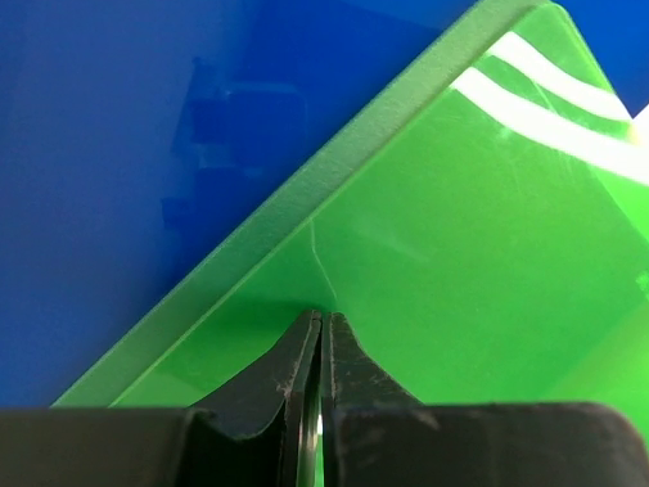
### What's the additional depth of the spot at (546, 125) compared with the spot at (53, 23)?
Roughly 2.8 cm.

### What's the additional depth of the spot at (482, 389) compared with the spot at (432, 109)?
Roughly 3.3 cm.

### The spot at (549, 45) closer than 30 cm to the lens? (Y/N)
Y.

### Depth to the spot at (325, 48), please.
Roughly 13.5 cm.

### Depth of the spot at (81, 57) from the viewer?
Roughly 12.7 cm.

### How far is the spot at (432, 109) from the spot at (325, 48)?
Roughly 3.5 cm.

